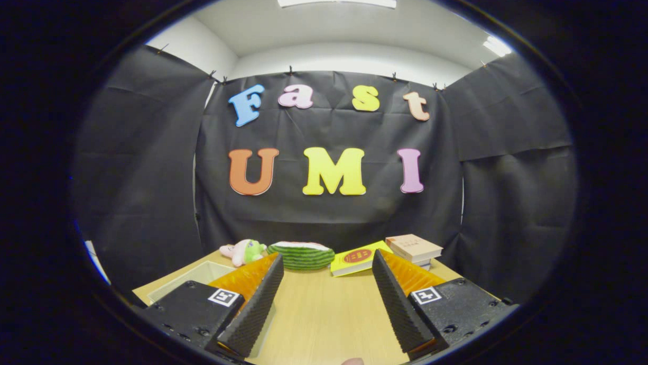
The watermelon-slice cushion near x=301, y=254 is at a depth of 61.9 cm.
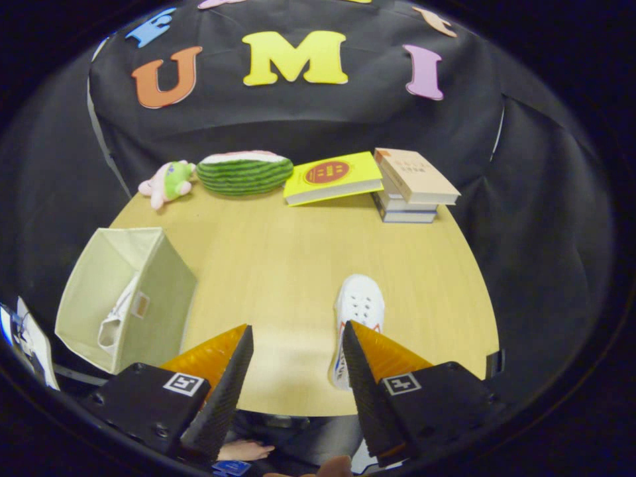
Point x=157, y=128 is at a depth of 56.1 cm.
